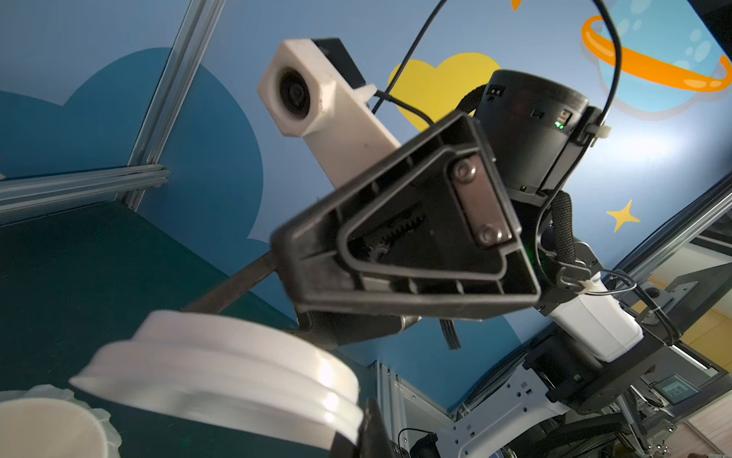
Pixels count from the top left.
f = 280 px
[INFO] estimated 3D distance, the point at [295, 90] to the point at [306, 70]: 0.011 meters
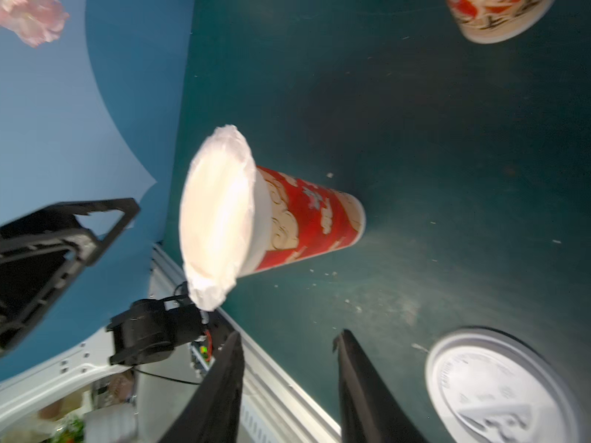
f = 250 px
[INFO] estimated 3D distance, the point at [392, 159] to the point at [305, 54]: 0.200 meters
